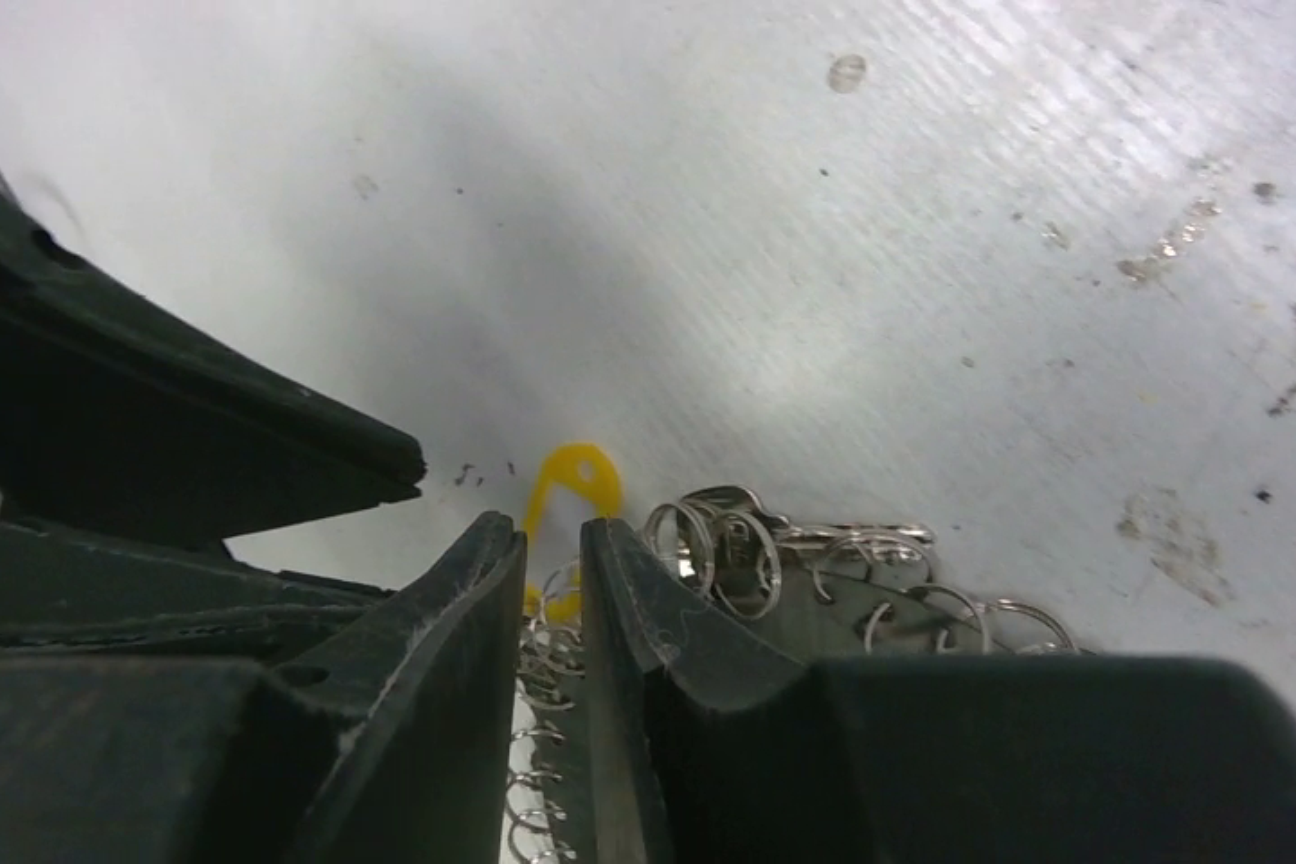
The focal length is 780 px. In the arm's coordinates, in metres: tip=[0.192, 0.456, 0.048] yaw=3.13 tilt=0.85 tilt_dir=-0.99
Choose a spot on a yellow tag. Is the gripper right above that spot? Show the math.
Yellow tag: at (578, 468)
Going straight down, the gripper lands at: (644, 479)
Gap right in the image ≈ -0.018 m
Gap up in the image ≈ 0.000 m
Image right, in the arm's axes = (cos(yaw), sin(yaw)) = (cos(3.13), sin(3.13)) = (-1.000, 0.012)
Image up, in the arm's axes = (-sin(yaw), cos(yaw)) = (-0.012, -1.000)
Move = gap right × image right + gap up × image up = -0.018 × (-1.000, 0.012) + 0.000 × (-0.012, -1.000) = (0.018, 0.000) m
Goal = tip + move = (0.192, 0.456) + (0.018, 0.000) = (0.210, 0.456) m
Distance to move = √(0.018² + 0.000²) = 0.018 m
Lined up (within 0.02 m)? 0.018 < 0.02, so yes
